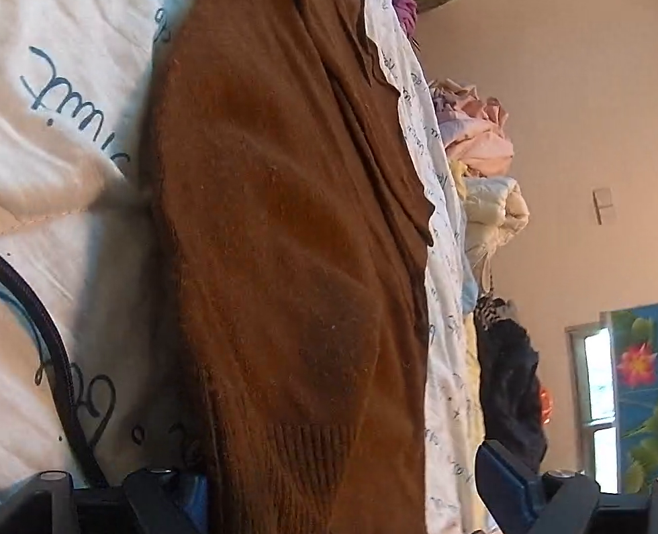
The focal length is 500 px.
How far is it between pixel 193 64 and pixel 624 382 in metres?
2.623

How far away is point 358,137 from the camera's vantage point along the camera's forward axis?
0.399m

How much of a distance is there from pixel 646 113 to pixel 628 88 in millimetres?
150

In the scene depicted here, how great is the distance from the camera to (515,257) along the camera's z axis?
91.53 inches

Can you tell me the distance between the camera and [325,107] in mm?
329

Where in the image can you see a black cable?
(37, 316)

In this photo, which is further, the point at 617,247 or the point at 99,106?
the point at 617,247

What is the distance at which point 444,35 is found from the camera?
230.1 cm

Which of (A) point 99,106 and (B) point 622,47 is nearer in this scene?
(A) point 99,106

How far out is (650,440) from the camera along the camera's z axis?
7.046ft

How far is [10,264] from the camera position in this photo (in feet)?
0.316

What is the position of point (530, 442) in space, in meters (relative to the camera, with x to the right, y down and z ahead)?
(0.519, 0.444, 1.162)

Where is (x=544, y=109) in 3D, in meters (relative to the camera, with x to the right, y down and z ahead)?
(1.020, -0.794, 2.205)

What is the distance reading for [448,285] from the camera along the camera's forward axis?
64.0cm

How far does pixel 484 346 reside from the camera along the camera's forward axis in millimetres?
1199

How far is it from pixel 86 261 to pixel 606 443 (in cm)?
275.9

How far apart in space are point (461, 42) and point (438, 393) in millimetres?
2243

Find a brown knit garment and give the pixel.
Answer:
(280, 231)

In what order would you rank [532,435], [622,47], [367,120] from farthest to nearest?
[622,47] > [532,435] > [367,120]
